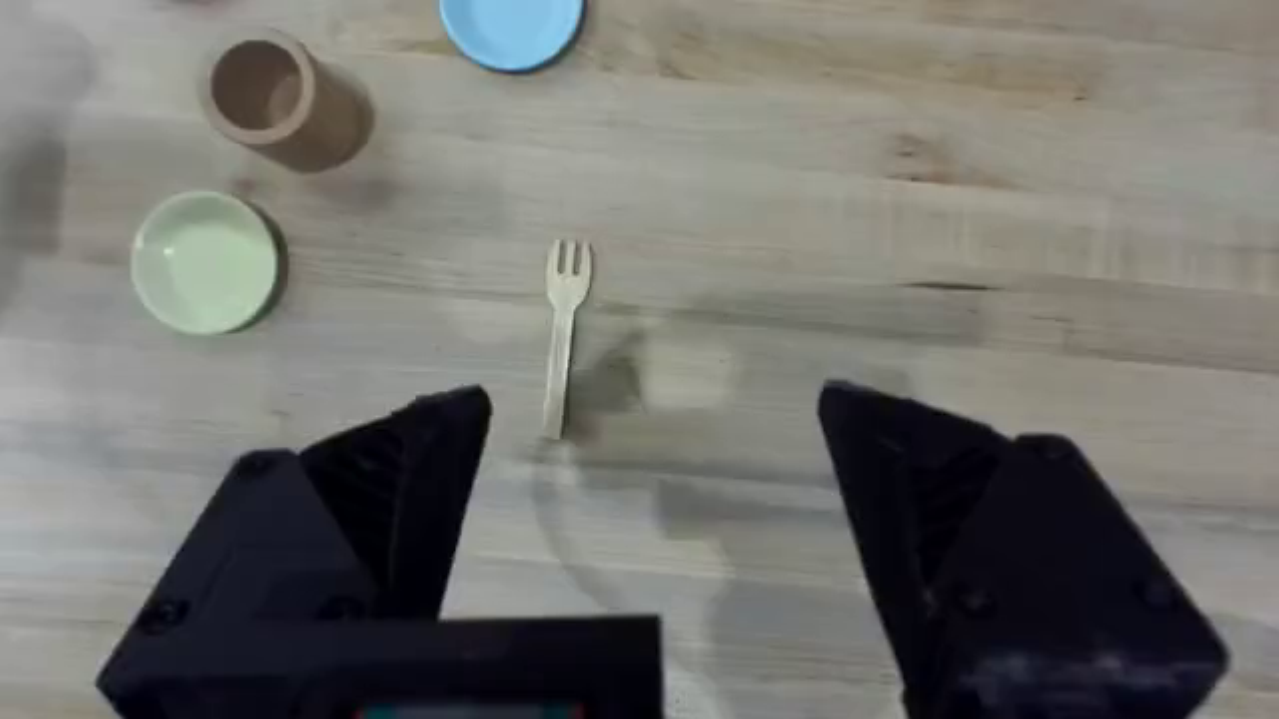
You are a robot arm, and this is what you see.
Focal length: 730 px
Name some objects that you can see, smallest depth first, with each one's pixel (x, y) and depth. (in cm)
brown cup: [262, 88], 39.2 cm
light green bowl: [204, 264], 41.0 cm
wooden fork: [568, 270], 41.1 cm

